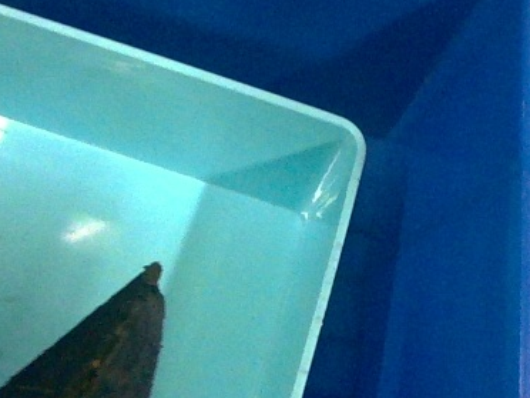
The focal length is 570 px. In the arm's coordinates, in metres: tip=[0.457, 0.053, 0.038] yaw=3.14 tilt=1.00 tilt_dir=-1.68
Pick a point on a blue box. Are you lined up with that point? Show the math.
Blue box: at (396, 7)
Going straight down, the gripper lands at: (295, 365)
Error right in the picture ≈ 0.035 m
Error up in the picture ≈ 0.145 m
Picture right, in the arm's axes = (cos(yaw), sin(yaw)) = (cos(3.14), sin(3.14)) = (-1.000, 0.002)
Picture up, in the arm's axes = (-sin(yaw), cos(yaw)) = (-0.002, -1.000)
Move = error right · picture right + error up · picture up = 0.035 · (-1.000, 0.002) + 0.145 · (-0.002, -1.000) = (-0.035, -0.145) m
Goal = tip + move = (0.457, 0.053) + (-0.035, -0.145) = (0.422, -0.092) m
Length of the move = √((-0.035)² + (-0.145)²) = 0.149 m
Lined up (within 0.02 m)? 0.149 ≥ 0.02, so no
